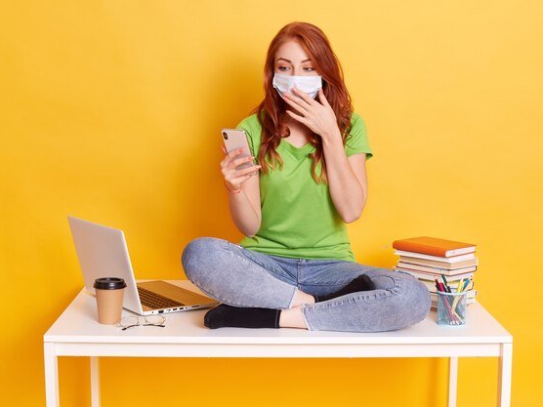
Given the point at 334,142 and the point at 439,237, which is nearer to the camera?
the point at 334,142

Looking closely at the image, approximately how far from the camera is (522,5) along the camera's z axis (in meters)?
2.51

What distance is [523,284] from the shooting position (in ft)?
8.59

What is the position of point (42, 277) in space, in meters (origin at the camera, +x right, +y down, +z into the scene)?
(-0.76, 0.25, 2.63)

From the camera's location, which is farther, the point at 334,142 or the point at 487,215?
the point at 487,215

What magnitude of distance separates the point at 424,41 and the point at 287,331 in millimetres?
1103

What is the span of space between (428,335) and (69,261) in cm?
127

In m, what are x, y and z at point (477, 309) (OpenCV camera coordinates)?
(0.57, 0.30, 2.20)

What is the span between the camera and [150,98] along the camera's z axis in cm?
254

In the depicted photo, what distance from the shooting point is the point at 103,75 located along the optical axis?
2535 mm

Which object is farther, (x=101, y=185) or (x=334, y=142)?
(x=101, y=185)

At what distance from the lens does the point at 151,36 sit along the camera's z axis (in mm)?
2519

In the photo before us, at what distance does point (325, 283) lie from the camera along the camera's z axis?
7.14 feet

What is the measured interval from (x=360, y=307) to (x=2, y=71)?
141 cm

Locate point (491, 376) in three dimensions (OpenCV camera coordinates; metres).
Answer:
(0.74, 0.58, 2.66)

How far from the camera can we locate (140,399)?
104 inches

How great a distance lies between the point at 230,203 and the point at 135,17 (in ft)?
2.37

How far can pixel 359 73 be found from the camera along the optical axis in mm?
2525

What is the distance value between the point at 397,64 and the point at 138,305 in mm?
1123

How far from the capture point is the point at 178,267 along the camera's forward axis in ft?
8.64

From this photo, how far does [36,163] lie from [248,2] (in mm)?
855
